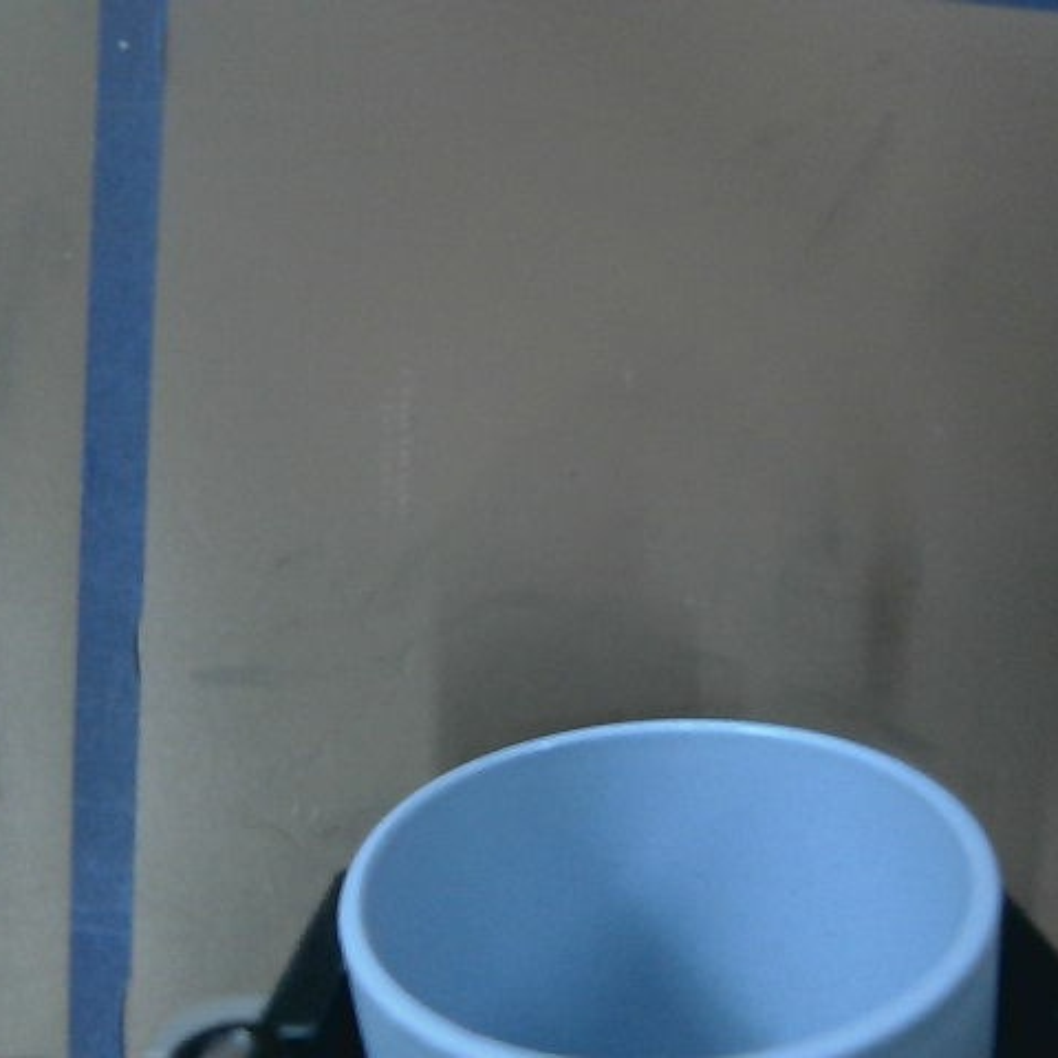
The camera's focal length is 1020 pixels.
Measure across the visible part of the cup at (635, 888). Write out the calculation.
True span ≈ 8.4 cm
Edges: (344, 888), (999, 888)
Apparent span = 999 − 344 = 655 px
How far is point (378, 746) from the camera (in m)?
0.165
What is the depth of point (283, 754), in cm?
16.4
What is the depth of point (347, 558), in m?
0.163
